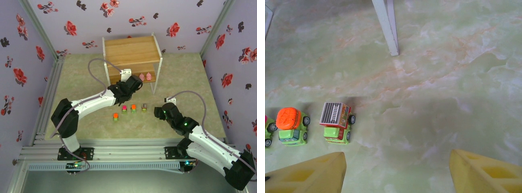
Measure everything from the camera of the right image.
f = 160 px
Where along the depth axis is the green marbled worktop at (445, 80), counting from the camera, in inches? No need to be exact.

9 in

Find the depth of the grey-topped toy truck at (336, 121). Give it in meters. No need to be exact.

0.19 m

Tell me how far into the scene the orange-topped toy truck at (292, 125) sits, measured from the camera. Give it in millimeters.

204 mm

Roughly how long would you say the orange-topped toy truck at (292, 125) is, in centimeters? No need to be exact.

5 cm

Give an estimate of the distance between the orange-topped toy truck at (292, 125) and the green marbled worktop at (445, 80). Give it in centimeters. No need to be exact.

22 cm

